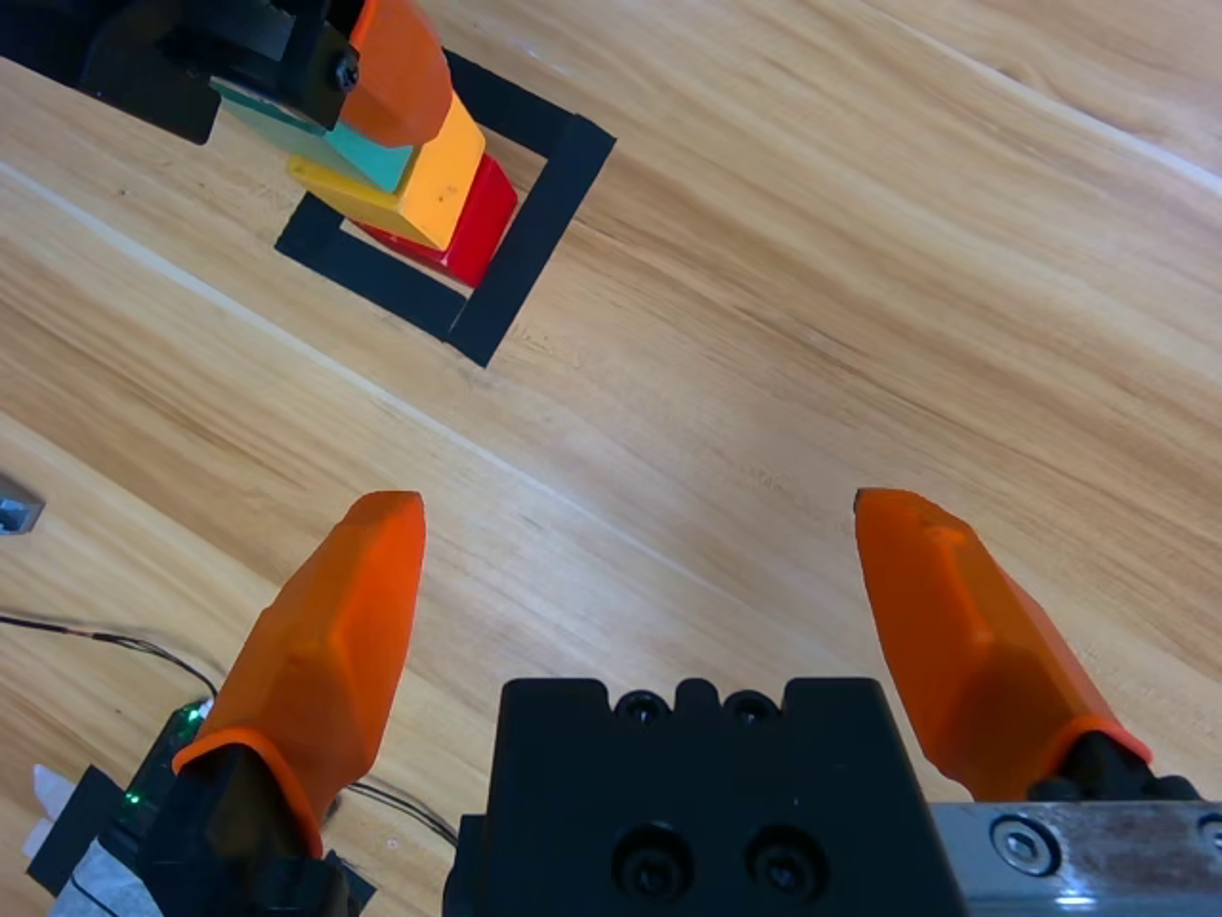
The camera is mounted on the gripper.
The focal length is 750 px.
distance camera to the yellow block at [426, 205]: 0.227 m
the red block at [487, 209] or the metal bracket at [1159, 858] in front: the metal bracket
